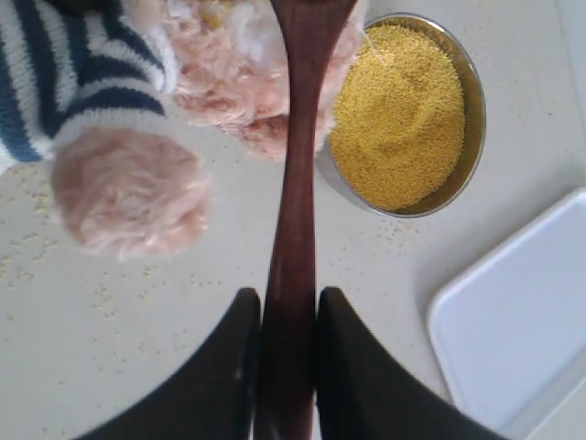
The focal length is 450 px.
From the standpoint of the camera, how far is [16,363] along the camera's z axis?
27.0 centimetres

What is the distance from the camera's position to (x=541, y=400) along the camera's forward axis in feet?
1.558

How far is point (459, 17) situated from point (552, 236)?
246 millimetres

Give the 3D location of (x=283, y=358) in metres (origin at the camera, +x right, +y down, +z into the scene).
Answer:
(-0.002, 0.034, 0.099)

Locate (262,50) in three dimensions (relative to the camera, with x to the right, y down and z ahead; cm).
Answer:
(-1.2, -6.3, 19.1)

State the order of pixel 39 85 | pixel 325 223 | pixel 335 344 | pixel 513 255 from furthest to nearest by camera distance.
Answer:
1. pixel 513 255
2. pixel 325 223
3. pixel 39 85
4. pixel 335 344

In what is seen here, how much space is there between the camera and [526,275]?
0.463m

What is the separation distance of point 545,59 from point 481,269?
23.0 centimetres

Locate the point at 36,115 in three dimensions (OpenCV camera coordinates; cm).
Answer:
(-8.7, -2.9, 15.6)

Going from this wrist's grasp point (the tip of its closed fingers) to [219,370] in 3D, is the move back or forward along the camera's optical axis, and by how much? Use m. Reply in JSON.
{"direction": "back", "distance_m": 0.042}

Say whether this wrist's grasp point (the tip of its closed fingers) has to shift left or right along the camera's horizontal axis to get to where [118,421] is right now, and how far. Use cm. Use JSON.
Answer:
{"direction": "left", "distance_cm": 2.3}

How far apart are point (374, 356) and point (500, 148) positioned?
0.415 meters

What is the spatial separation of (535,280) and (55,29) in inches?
18.75

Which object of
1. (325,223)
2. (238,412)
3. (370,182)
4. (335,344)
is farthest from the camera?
(325,223)

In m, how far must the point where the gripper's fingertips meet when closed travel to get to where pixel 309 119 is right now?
0.054

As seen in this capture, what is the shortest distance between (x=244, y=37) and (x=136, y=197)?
0.088 m

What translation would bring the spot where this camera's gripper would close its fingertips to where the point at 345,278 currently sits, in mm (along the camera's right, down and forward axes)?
(45, 32, 251)

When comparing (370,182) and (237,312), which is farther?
(370,182)

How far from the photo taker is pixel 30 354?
0.274m

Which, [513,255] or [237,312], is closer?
[237,312]

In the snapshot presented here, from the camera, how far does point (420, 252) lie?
405 millimetres

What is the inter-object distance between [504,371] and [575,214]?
0.611 feet

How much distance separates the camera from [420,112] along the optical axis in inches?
13.39

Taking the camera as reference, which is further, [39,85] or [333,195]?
[333,195]

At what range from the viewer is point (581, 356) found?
50.4 cm

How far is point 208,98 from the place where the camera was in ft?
0.654

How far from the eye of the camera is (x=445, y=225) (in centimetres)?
41.6
